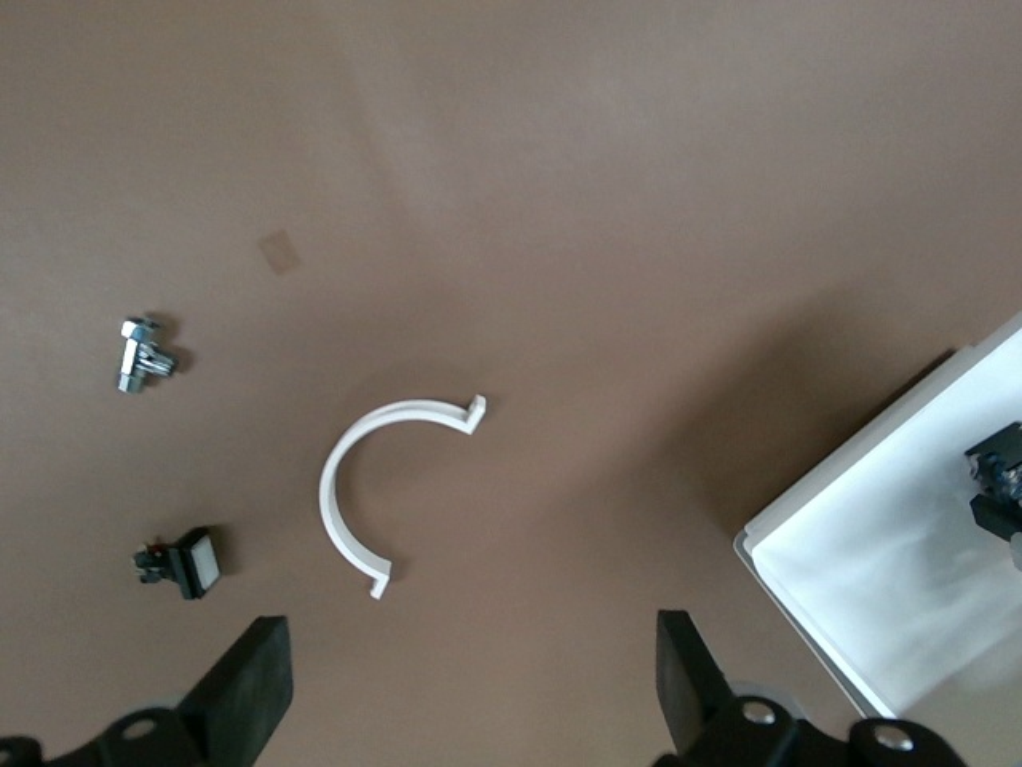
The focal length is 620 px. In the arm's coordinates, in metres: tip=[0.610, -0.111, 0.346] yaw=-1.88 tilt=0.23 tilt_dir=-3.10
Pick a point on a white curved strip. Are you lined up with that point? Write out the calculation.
White curved strip: pixel (329, 497)
Going straight down, the gripper lands at: (466, 340)
Error right in the image: about -0.118 m
Error up in the image: about -0.123 m
Image right, in the arm's axes = (cos(yaw), sin(yaw)) = (cos(-1.88), sin(-1.88)) = (-0.304, -0.953)
Image up, in the arm's axes = (-sin(yaw), cos(yaw)) = (0.953, -0.304)
Move = error right * image right + error up * image up = -0.118 * (-0.304, -0.953) + (-0.123) * (0.953, -0.304) = (-0.081, 0.150) m
Target = tip + move = (0.610, -0.111) + (-0.081, 0.150) = (0.529, 0.039) m
Length of the move = sqrt((-0.081)^2 + 0.150^2) = 0.170 m
Lined up (within 0.02 m)? 0.170 >= 0.02, so no
